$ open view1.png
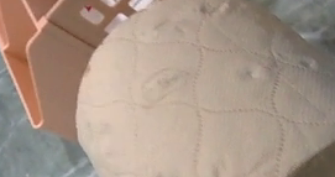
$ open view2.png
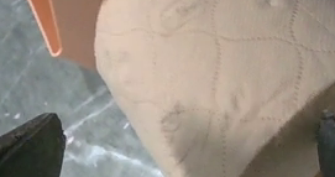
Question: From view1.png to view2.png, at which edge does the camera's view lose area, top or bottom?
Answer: top

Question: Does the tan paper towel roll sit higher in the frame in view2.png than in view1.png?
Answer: yes

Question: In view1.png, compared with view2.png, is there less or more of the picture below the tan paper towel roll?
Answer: less

